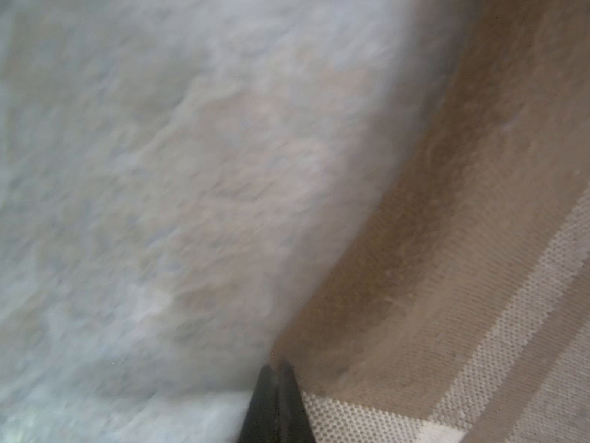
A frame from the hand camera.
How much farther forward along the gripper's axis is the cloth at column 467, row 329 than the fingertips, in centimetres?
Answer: 0.6 cm
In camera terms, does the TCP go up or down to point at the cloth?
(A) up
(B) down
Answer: (A) up
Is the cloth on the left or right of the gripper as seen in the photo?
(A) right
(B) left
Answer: (A) right
